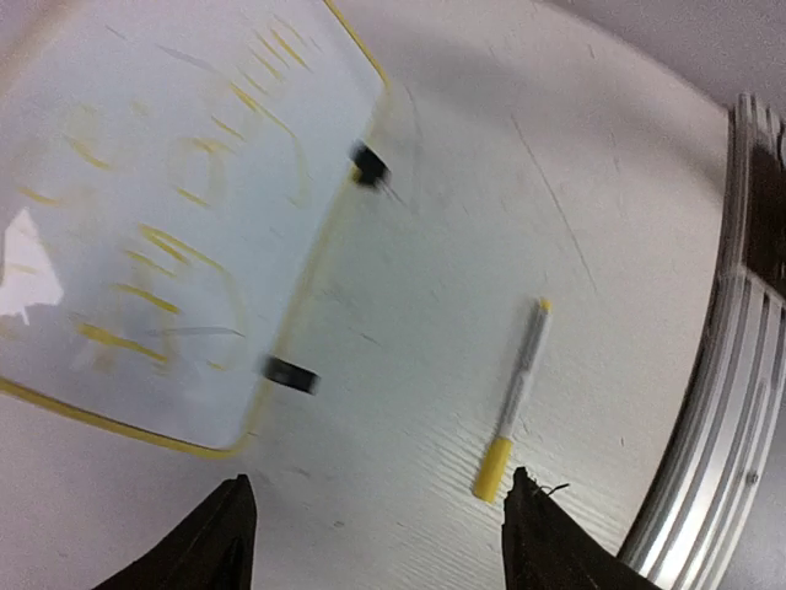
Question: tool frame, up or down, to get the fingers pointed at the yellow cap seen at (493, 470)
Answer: Down.

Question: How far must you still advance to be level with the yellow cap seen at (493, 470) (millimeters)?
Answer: 107 millimeters.

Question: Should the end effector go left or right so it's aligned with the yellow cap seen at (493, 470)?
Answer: Right.

